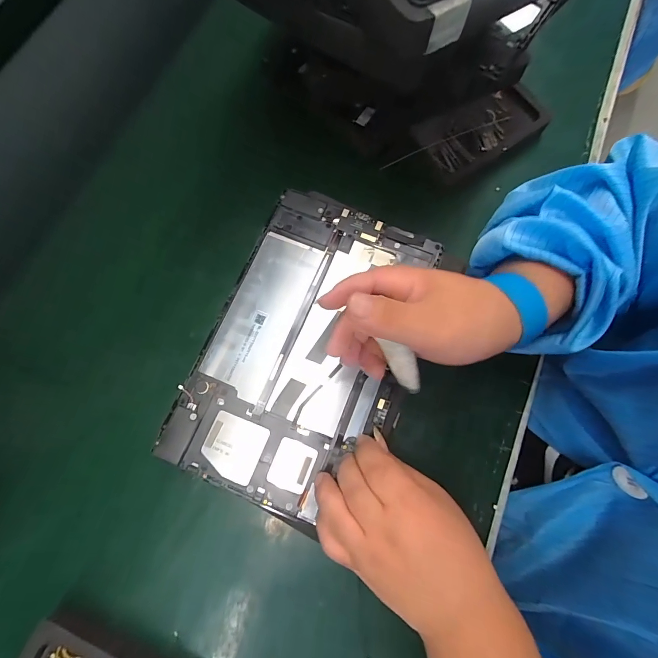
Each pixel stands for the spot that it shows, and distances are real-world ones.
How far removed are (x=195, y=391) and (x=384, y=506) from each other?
155 mm

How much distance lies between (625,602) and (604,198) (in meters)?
0.248

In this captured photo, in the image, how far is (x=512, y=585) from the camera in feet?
0.990

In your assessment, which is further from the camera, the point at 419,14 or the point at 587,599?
the point at 587,599

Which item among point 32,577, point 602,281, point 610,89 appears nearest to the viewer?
point 602,281

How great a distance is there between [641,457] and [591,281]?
0.368 feet

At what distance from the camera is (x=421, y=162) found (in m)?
0.367

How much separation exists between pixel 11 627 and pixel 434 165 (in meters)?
0.547

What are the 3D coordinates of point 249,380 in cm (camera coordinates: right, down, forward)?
(-6.1, 4.0, 26.8)

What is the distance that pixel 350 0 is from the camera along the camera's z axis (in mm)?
207

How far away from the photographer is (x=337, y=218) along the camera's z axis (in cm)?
30.3

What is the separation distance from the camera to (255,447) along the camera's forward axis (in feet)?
0.837

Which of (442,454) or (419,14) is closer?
(419,14)

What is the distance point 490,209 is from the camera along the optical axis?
391 mm

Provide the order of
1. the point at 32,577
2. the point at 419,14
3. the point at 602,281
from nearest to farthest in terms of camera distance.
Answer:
the point at 419,14 → the point at 602,281 → the point at 32,577

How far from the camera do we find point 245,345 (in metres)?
0.276

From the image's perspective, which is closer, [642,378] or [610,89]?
[642,378]

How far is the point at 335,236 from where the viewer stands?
0.299 metres

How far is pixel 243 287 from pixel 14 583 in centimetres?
30.7

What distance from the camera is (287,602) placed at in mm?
279

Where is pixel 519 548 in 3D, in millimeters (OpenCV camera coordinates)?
(162, 187, 298)

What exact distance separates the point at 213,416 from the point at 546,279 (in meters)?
0.247

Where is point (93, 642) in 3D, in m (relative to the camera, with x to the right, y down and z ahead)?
(-0.170, 0.227, 0.253)
